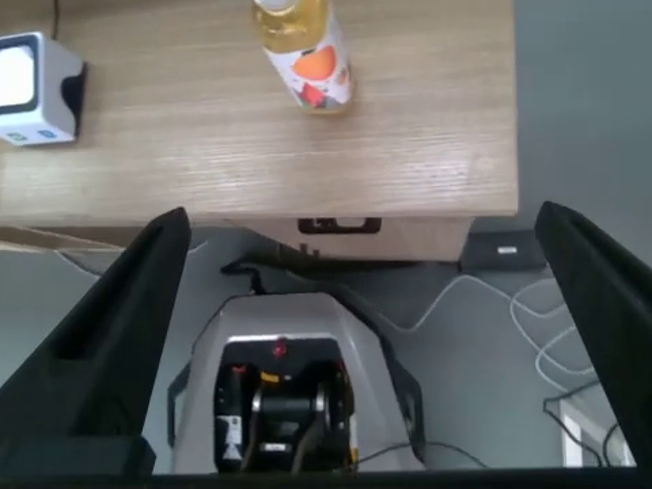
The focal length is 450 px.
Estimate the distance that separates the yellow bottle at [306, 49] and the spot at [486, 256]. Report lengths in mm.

~845 mm

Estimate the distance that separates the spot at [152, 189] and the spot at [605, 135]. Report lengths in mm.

~1093 mm

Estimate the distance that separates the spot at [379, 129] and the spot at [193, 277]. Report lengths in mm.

~954 mm

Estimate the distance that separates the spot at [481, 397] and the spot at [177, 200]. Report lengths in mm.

~902 mm

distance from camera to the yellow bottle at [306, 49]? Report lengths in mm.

~354 mm

